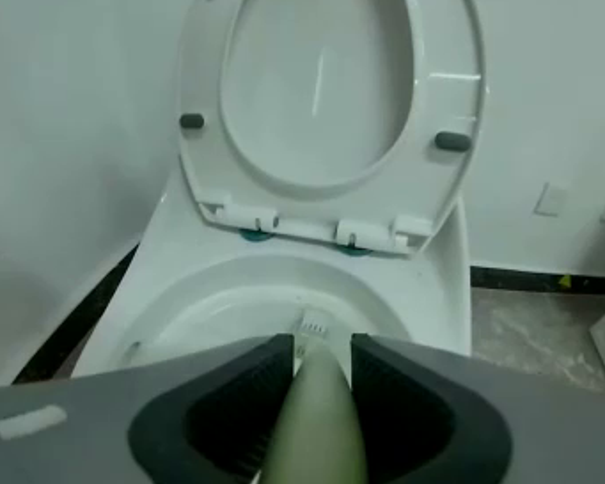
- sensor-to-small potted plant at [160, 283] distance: No small potted plant in this image
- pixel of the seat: [203, 77]
